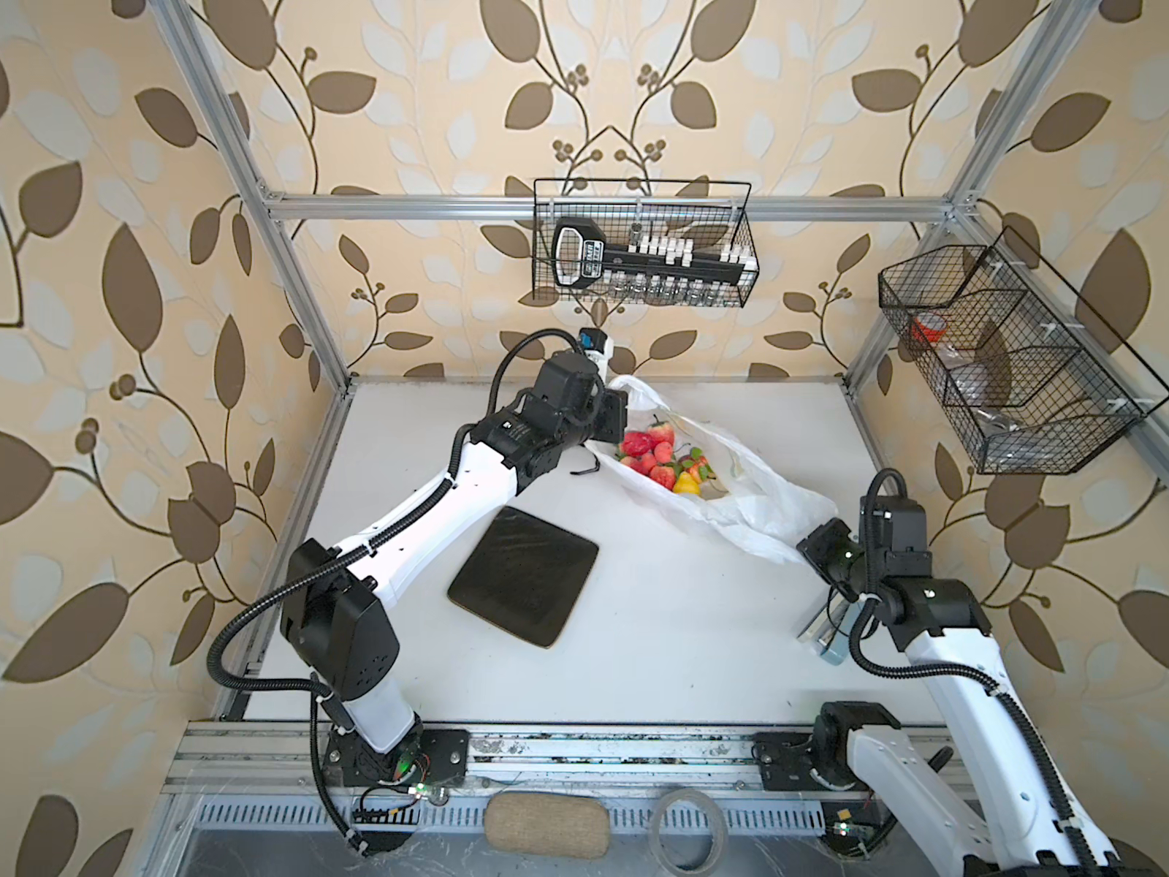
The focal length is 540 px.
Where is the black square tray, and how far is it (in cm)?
(526, 576), 92.8 cm
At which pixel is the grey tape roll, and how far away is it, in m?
(719, 824), 0.703 m
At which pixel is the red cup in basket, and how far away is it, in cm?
(928, 327), 89.2 cm
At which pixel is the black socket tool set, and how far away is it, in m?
(583, 259), 0.862 m
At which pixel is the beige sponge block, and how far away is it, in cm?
(545, 824), 67.4 cm
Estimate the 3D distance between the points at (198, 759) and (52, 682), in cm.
27.4
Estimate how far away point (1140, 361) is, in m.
0.615
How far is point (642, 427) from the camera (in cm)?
109.2
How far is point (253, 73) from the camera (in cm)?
80.3
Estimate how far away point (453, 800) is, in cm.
72.4
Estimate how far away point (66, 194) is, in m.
0.610
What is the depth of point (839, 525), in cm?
70.3
